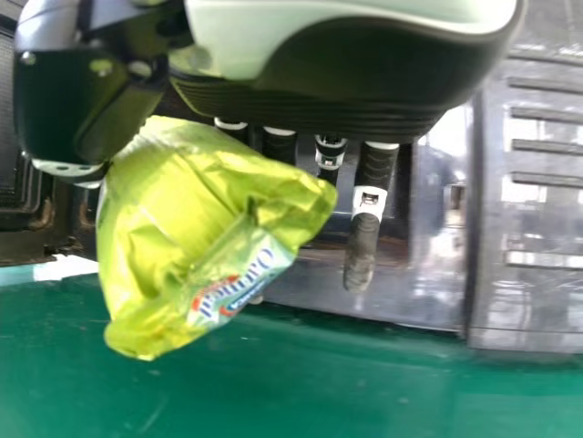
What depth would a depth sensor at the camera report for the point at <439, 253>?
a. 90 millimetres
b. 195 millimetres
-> b.
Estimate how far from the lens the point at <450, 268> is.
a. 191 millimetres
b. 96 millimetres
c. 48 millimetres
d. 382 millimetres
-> a.
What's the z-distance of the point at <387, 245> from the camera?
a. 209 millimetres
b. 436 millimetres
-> a.
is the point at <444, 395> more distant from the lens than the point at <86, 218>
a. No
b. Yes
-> a.
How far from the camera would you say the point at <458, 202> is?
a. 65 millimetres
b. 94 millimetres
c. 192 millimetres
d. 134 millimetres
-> c.
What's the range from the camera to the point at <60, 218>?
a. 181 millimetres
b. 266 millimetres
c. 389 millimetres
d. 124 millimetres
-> b.
